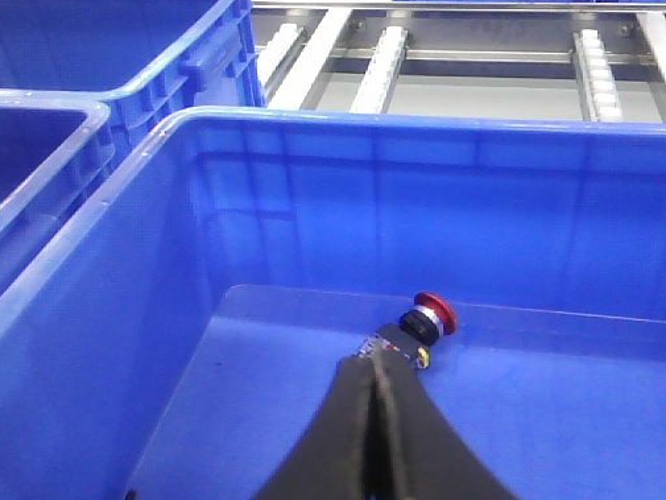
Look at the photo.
[INFO] farthest of the point at 73,42 and the point at 355,170: the point at 73,42
[INFO] the point at 409,103 distance from viewpoint: 38.3 inches
[INFO] true distance the point at 91,184 to the point at 491,0: 45.0 inches
[INFO] estimated 3D distance, the point at 202,396 to the point at 355,170: 7.5 inches
[INFO] more remote of the point at 91,184 and the point at 491,0: the point at 491,0
